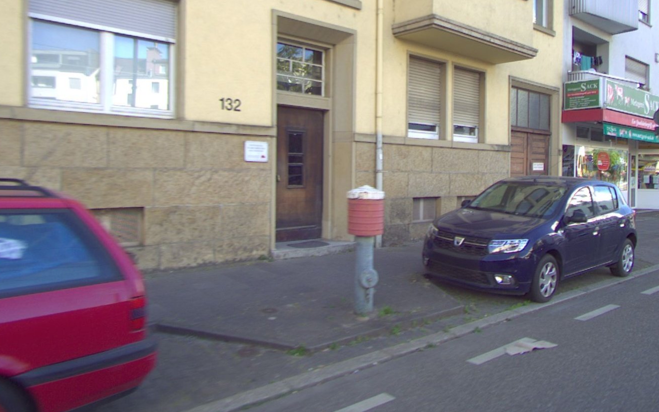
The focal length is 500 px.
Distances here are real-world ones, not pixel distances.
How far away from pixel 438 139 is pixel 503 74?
9.89 ft

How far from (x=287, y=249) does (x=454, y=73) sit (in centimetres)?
572

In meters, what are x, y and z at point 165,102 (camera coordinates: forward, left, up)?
(7.10, 2.33, 1.42)

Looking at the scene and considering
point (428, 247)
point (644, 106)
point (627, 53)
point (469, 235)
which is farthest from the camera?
point (627, 53)

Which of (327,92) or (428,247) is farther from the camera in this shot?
(327,92)

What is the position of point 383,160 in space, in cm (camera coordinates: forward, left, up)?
(932, -101, 82)

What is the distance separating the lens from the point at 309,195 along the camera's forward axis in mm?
9136

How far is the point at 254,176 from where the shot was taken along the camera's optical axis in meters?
7.71

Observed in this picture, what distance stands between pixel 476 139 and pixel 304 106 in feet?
15.2

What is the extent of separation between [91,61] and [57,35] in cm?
47

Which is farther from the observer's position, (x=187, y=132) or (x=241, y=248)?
(x=241, y=248)

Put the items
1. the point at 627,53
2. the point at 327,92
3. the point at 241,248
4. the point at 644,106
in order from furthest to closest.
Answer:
the point at 627,53
the point at 644,106
the point at 327,92
the point at 241,248

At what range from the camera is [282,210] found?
28.8 ft

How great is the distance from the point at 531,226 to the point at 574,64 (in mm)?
12831

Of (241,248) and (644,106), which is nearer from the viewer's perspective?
(241,248)

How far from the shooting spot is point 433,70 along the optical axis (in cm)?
1046

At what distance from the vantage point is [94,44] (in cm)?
648

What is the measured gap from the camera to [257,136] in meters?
7.71

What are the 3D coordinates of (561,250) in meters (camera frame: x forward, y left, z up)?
(6.31, -2.97, -0.54)

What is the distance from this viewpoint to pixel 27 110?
19.0ft

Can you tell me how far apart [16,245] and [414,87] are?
28.1ft

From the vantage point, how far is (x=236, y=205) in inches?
298

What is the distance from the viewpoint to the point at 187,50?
22.9 feet
